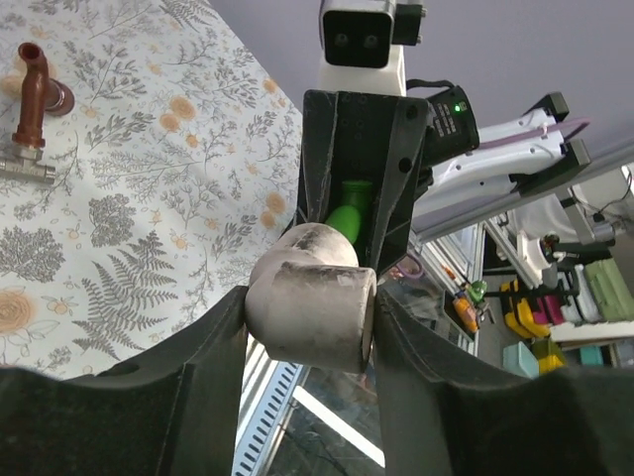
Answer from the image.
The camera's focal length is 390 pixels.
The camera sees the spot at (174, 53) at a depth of 60 cm.
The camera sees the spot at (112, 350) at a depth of 40 cm.
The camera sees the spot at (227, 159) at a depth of 60 cm.
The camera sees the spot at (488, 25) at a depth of 64 cm.
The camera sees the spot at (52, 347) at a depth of 36 cm.
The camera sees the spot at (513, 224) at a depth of 147 cm.
